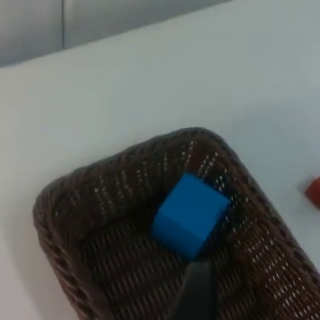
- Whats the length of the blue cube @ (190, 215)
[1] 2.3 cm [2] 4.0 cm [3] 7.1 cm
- 3
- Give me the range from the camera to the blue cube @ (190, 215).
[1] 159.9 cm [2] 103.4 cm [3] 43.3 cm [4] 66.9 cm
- 3
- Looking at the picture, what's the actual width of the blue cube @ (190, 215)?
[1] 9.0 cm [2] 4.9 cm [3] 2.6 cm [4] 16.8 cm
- 2
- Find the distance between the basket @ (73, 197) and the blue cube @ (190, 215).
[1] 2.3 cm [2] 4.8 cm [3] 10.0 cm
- 3
